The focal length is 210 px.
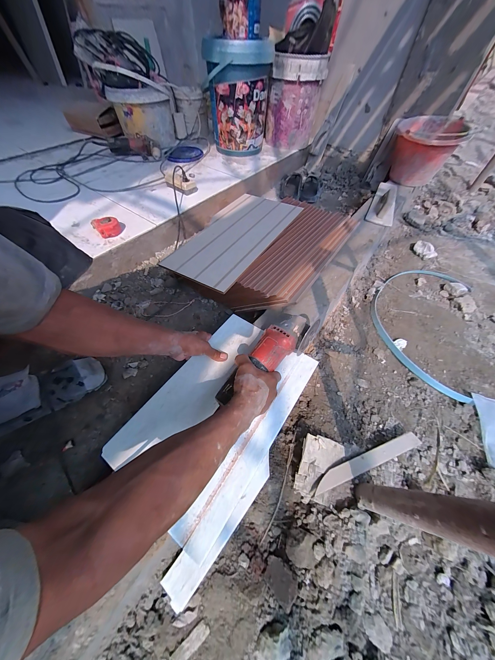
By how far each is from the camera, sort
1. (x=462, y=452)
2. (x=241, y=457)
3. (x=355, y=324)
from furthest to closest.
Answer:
1. (x=355, y=324)
2. (x=462, y=452)
3. (x=241, y=457)

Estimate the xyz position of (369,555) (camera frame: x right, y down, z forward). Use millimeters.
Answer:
(222, 410, 388)

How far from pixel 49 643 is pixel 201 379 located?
0.382m

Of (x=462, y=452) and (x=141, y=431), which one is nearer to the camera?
(x=141, y=431)

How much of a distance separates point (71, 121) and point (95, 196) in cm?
99.2

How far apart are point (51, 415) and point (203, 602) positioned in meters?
0.482

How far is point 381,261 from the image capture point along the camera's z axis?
912 millimetres

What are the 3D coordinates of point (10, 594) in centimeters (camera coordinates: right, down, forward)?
(-13.7, 15.3, 12.3)

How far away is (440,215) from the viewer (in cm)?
108.3

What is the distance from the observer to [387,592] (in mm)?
383

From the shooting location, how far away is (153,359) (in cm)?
59.4

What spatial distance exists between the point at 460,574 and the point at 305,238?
845 mm

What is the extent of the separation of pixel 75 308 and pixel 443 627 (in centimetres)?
81.1

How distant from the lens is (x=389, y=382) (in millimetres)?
605

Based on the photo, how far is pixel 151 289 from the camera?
76.8 cm

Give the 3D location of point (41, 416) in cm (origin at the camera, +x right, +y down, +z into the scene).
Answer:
(-47.2, 19.8, 48.9)

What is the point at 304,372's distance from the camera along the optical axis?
479 millimetres

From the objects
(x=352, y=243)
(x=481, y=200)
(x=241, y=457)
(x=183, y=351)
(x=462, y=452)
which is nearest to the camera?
(x=241, y=457)

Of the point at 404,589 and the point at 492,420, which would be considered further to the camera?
the point at 492,420

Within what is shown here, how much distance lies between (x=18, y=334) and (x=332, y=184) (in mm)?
1599

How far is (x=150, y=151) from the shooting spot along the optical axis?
3.778ft

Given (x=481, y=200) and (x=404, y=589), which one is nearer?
(x=404, y=589)

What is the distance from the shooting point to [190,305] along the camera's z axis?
0.722m
